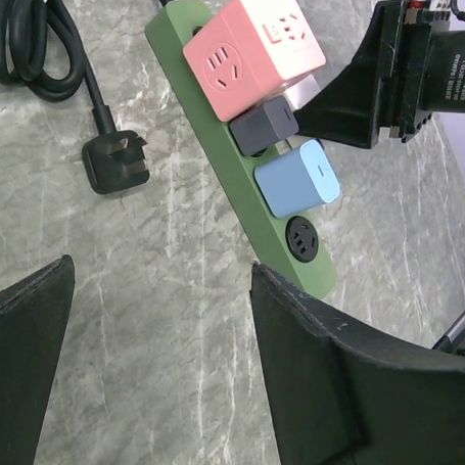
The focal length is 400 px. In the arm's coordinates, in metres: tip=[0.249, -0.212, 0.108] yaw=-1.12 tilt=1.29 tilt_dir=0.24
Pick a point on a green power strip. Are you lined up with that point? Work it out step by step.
Green power strip: at (171, 30)
Spot straight below the gripper: (68, 299)
Gap right in the image ≈ 0.043 m
Gap up in the image ≈ 0.192 m
Image right, in the arm's axes = (cos(yaw), sin(yaw)) = (cos(-1.12), sin(-1.12)) = (0.436, -0.900)
Image up, in the arm's axes = (-sin(yaw), cos(yaw)) = (0.900, 0.436)
Move = gap right * image right + gap up * image up = 0.043 * (0.436, -0.900) + 0.192 * (0.900, 0.436) = (0.192, 0.045) m
Goal = tip + move = (0.249, -0.212) + (0.192, 0.045) = (0.441, -0.167) m
Distance to move = sqrt(0.192^2 + 0.045^2) = 0.197 m
Lined up (within 0.02 m)? 0.197 >= 0.02, so no
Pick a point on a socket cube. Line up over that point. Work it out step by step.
Socket cube: at (257, 46)
Spot straight below the gripper: (68, 299)
Gap right in the image ≈ 0.067 m
Gap up in the image ≈ 0.144 m
Image right, in the arm's axes = (cos(yaw), sin(yaw)) = (cos(-1.12), sin(-1.12)) = (0.436, -0.900)
Image up, in the arm's axes = (-sin(yaw), cos(yaw)) = (0.900, 0.436)
Move = gap right * image right + gap up * image up = 0.067 * (0.436, -0.900) + 0.144 * (0.900, 0.436) = (0.159, 0.002) m
Goal = tip + move = (0.249, -0.212) + (0.159, 0.002) = (0.408, -0.210) m
Distance to move = sqrt(0.159^2 + 0.002^2) = 0.159 m
Lined up to begin with (within 0.02 m)? 0.159 >= 0.02, so no
